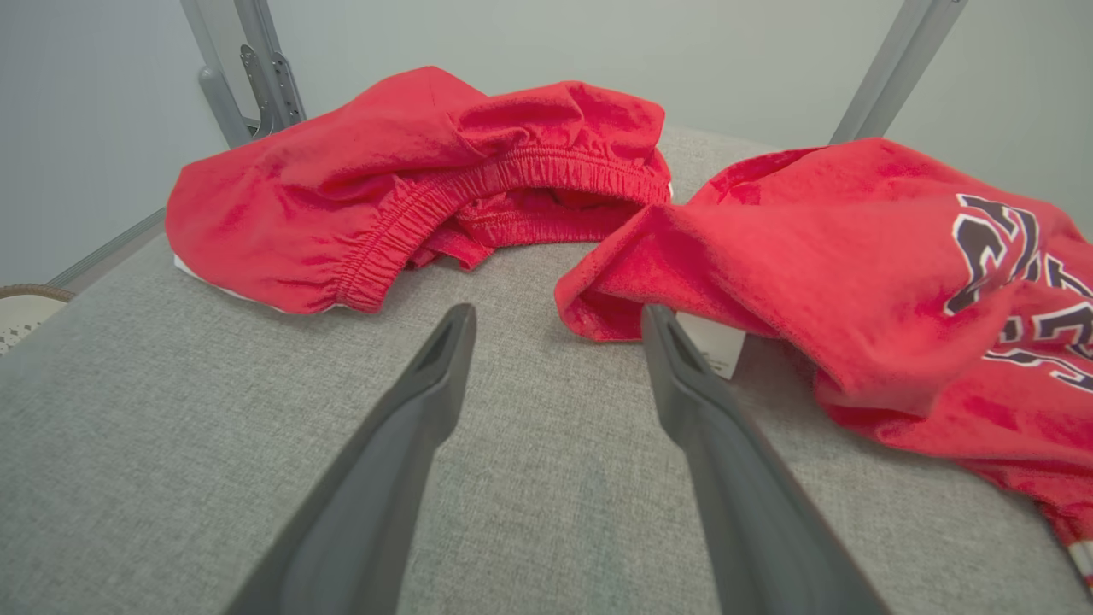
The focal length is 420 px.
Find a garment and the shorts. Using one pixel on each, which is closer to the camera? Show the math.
Garment: pixel (811, 282), depth ≈ 13.6 cm
Shorts: pixel (410, 172), depth ≈ 18.5 cm
Compare the depths: 13.6 < 18.5
Closer: garment
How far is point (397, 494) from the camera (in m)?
0.065
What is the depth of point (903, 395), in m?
0.129
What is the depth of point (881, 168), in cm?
24.2
